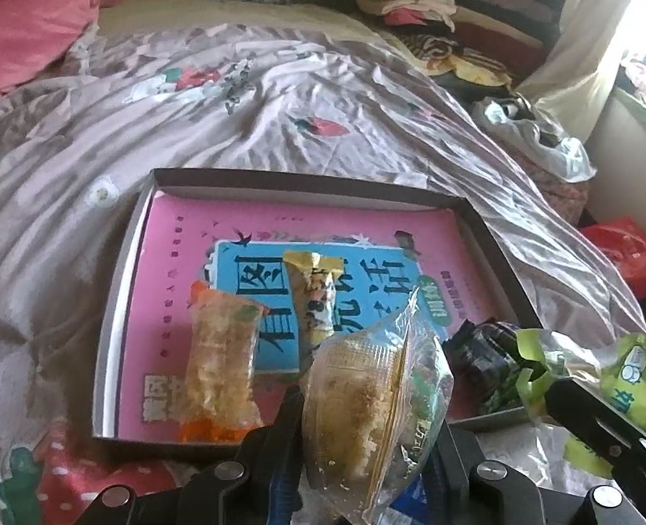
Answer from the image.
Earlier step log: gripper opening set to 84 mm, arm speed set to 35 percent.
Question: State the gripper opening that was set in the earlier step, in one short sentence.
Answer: The gripper opening was set to 84 mm.

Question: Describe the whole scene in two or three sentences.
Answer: A shallow box with a pink and blue printed interior sits on a wrinkled, pale bedsheet decorated with strawberries, with several wrapped snacks in and around it. Black gripper jaws reach in from the bottom edge, near a clear package of something brown. Folded fabrics and a plastic bag are visible in the background.

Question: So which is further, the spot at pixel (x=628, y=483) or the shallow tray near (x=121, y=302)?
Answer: the shallow tray near (x=121, y=302)

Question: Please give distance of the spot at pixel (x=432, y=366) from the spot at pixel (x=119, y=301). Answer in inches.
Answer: 8 inches

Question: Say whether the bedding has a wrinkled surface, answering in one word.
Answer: Yes

